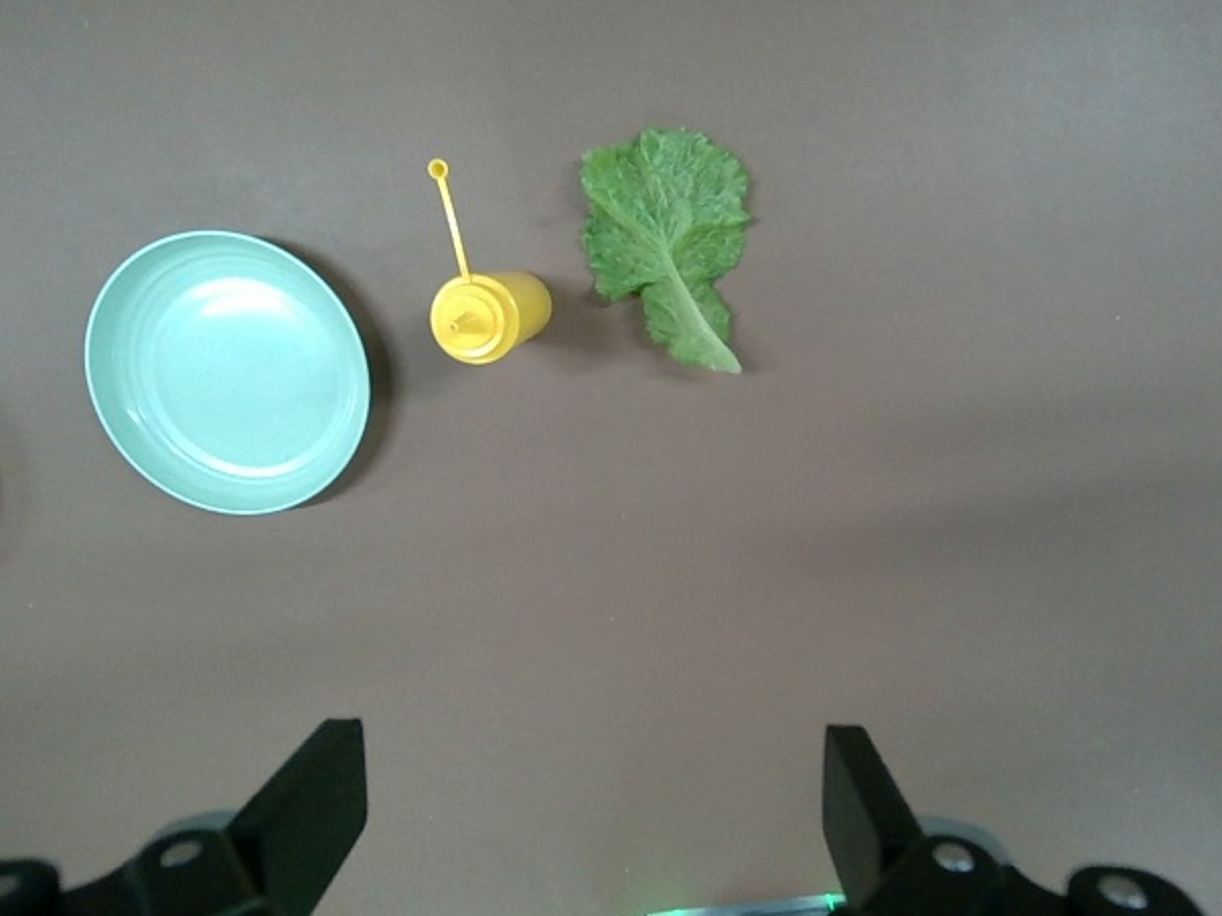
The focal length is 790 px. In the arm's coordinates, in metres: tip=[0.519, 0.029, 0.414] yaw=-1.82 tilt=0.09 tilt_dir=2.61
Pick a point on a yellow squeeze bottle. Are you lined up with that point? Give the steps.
Yellow squeeze bottle: at (489, 313)
Going straight down, the gripper lands at: (647, 424)
Error right in the image ≈ -0.077 m
Error up in the image ≈ 0.084 m
Image right, in the arm's axes = (cos(yaw), sin(yaw)) = (cos(-1.82), sin(-1.82)) = (-0.247, -0.969)
Image up, in the arm's axes = (-sin(yaw), cos(yaw)) = (0.969, -0.247)
Move = error right × image right + error up × image up = -0.077 × (-0.247, -0.969) + 0.084 × (0.969, -0.247) = (0.100, 0.054) m
New position = tip + move = (0.519, 0.029) + (0.100, 0.054) = (0.619, 0.083) m
Length of the move = √(0.100² + 0.054²) = 0.114 m
Lined up (within 0.02 m)? 0.114 ≥ 0.02, so no
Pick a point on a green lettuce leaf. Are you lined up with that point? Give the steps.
Green lettuce leaf: at (669, 219)
Going straight down, the gripper lands at: (647, 424)
Error right in the image ≈ 0.018 m
Error up in the image ≈ 0.142 m
Image right, in the arm's axes = (cos(yaw), sin(yaw)) = (cos(-1.82), sin(-1.82)) = (-0.247, -0.969)
Image up, in the arm's axes = (-sin(yaw), cos(yaw)) = (0.969, -0.247)
Move = error right × image right + error up × image up = 0.018 × (-0.247, -0.969) + 0.142 × (0.969, -0.247) = (0.133, -0.053) m
New position = tip + move = (0.519, 0.029) + (0.133, -0.053) = (0.652, -0.024) m
Length of the move = √(0.133² + (-0.053)²) = 0.143 m
Lined up (within 0.02 m)? 0.143 ≥ 0.02, so no
